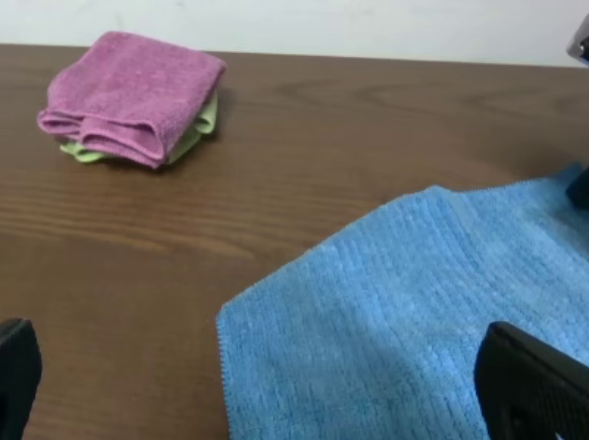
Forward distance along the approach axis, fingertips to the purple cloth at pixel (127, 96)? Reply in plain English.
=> 31.6 centimetres from the fingertips.
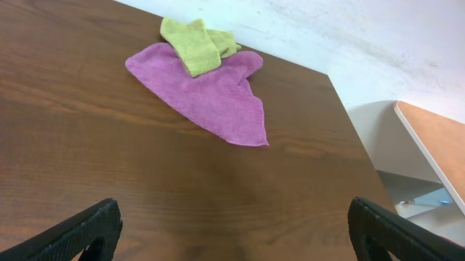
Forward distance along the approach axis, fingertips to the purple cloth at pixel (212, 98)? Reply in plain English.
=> 38.6 centimetres from the fingertips.
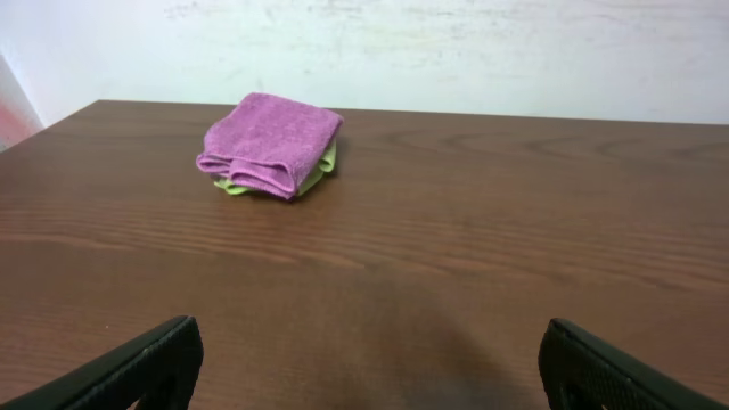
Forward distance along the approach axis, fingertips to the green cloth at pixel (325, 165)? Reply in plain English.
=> 32.4 centimetres from the fingertips.
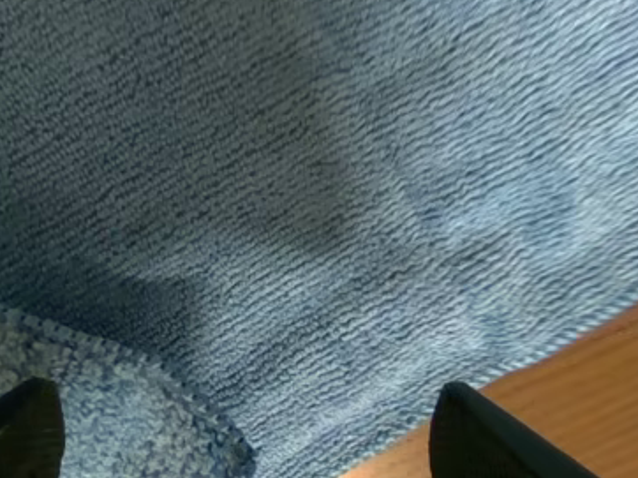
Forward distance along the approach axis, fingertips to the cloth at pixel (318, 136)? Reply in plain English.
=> 4.5 centimetres from the fingertips.
